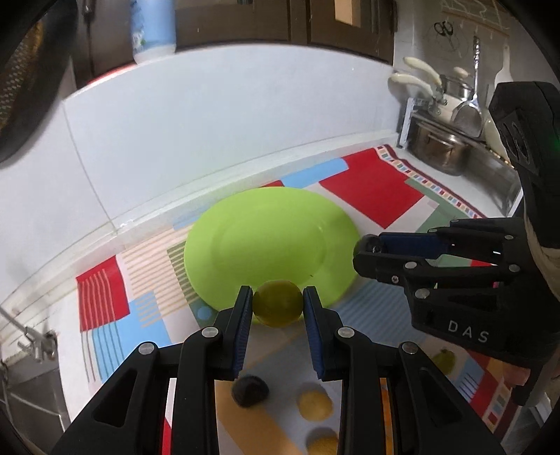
- I want to know how far the spot at pixel [241, 181] is from the camera. (Unit: inches) Round it. Leave out the unit.
= 13
- As seen in the photo, which lies farther from the camera: the spot at pixel [394, 167] or the spot at pixel [293, 296]?
= spot at pixel [394, 167]
- The spot at pixel [396, 103] and the spot at pixel [302, 383]: which one is nearer to the camera?
= spot at pixel [302, 383]
- If you stretched a string from the spot at pixel [293, 353] straight to the spot at pixel [241, 181], how long would it be? (Unit: inches) Round it. Leave out the unit.
= 10
- Estimate how far the spot at pixel [396, 103] lies from the spot at pixel [394, 167] in the physical scene. (Unit: inches) Round it. Leave out the unit.
= 9
- Which object has the greater depth, the spot at pixel [409, 177] or the spot at pixel [293, 353]?
= spot at pixel [409, 177]
